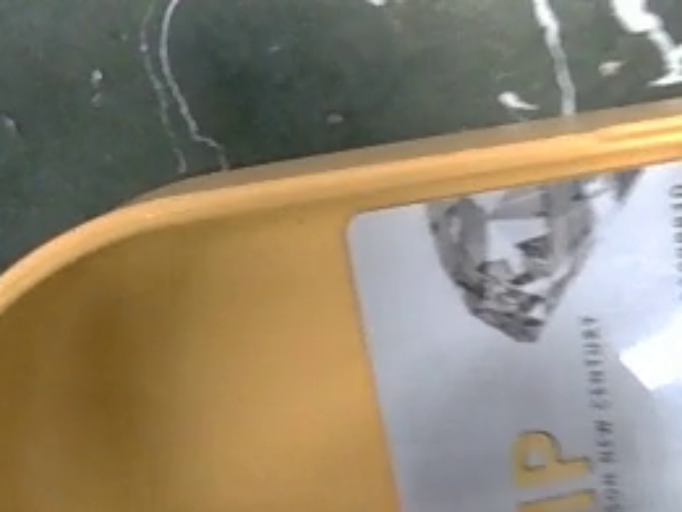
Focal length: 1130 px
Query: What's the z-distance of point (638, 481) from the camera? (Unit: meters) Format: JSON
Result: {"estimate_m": 0.168}
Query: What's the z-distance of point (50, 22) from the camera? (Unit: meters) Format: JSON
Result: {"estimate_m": 0.163}
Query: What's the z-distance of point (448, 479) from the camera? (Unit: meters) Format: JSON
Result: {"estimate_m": 0.168}
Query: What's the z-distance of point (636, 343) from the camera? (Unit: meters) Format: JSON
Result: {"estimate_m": 0.164}
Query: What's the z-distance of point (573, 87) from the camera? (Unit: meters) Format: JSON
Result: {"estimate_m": 0.165}
